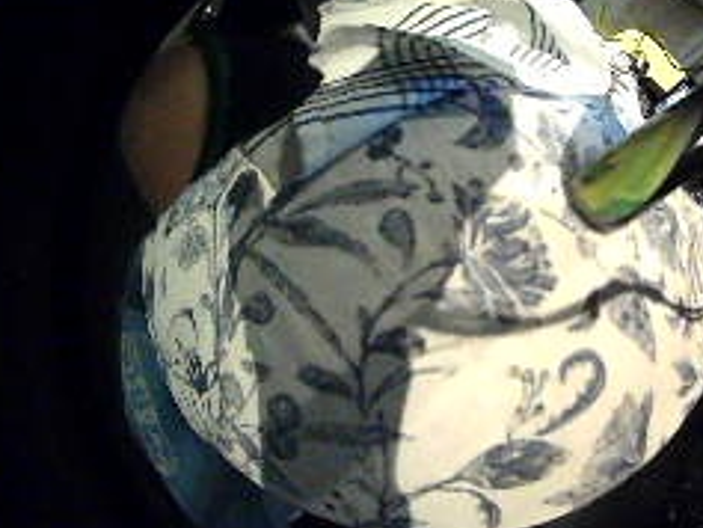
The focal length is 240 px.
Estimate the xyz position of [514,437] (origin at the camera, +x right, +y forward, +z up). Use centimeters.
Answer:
(7.7, 9.0, -9.9)

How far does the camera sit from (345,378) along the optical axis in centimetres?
12.8

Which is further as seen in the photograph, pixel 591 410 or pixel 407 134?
pixel 407 134

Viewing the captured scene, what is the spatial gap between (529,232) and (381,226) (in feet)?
0.29

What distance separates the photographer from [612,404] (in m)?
0.07

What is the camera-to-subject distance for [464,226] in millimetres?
126

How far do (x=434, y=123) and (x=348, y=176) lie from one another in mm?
72

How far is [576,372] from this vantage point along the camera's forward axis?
0.09 metres

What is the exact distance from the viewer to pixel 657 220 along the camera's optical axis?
80 mm

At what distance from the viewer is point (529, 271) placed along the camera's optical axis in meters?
0.11

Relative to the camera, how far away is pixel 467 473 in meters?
0.09

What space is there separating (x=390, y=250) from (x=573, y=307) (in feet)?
0.38

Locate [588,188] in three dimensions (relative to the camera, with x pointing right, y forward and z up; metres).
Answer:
(0.149, 0.099, 0.055)

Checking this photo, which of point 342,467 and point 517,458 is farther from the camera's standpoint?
point 342,467

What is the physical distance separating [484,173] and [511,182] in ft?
0.06

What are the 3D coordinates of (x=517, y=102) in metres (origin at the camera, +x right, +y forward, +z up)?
(0.118, 0.138, 0.140)

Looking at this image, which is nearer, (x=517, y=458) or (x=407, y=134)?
(x=517, y=458)

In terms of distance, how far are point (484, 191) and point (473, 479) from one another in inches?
6.96

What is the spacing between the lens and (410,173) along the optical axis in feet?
0.47

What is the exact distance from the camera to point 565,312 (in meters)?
0.10

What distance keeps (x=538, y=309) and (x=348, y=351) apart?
0.357ft
